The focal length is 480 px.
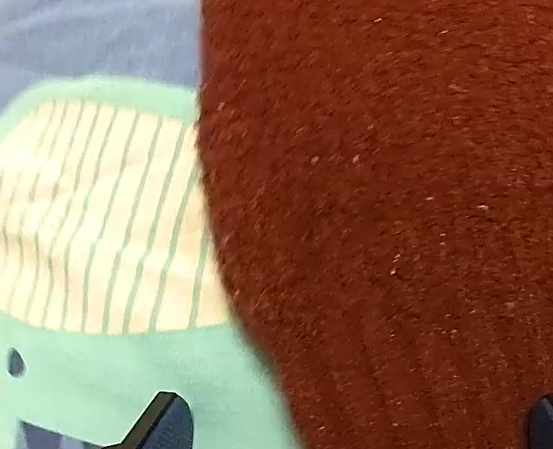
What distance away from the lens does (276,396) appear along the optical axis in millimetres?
124

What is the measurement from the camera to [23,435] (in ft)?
0.445

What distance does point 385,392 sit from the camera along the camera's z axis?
4.42 inches

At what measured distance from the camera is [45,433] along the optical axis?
0.441ft

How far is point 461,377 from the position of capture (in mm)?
109

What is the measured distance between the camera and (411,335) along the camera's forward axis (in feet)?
0.385

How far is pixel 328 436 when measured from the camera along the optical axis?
0.365 ft

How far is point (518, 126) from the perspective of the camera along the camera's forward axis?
0.411ft
